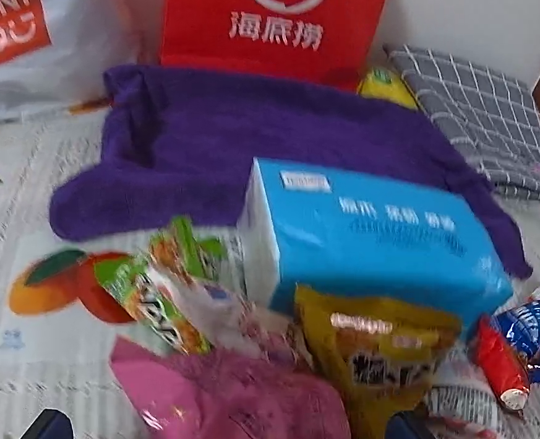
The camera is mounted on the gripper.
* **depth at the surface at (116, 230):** 0.22 m
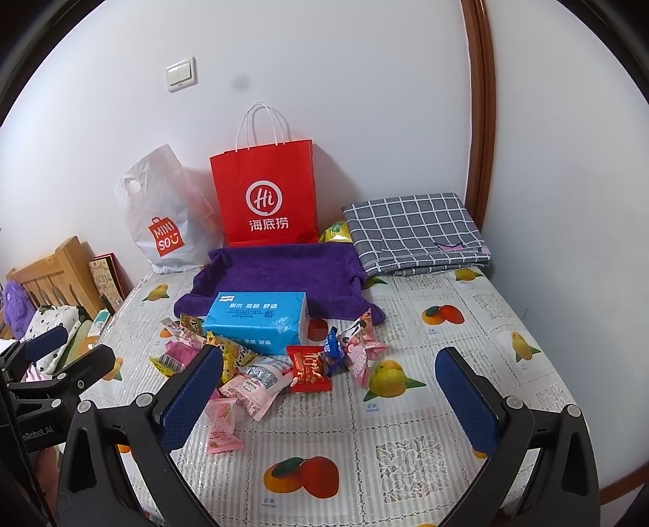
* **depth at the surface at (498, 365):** 0.30 m
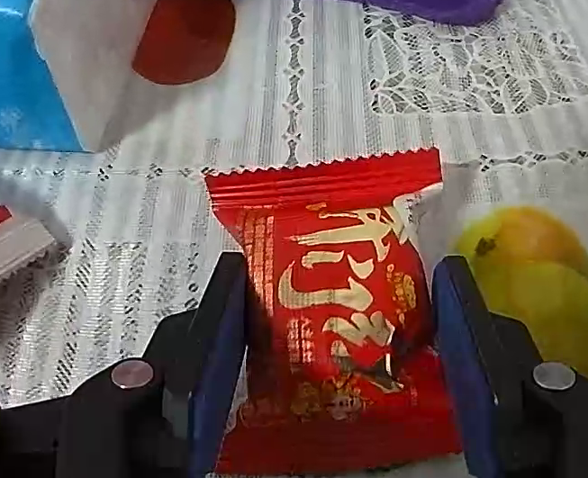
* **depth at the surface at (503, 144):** 0.15 m
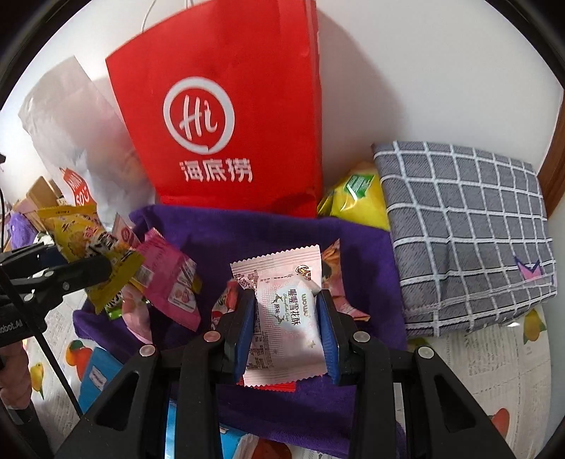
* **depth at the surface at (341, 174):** 0.31 m
